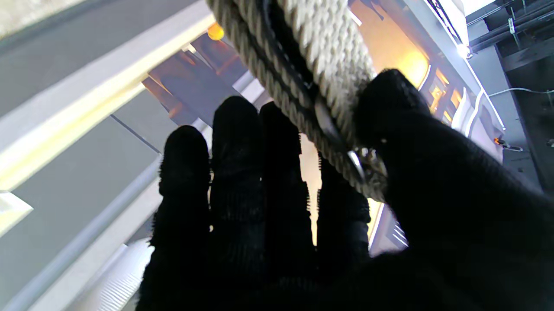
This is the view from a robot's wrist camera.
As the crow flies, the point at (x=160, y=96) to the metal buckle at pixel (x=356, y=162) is 35 cm.
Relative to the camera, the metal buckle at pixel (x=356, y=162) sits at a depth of 9 cm.
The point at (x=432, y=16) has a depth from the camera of 89 cm.
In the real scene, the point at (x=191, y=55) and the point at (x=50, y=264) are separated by 34 cm, point to point.
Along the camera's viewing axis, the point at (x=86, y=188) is 29 cm out.
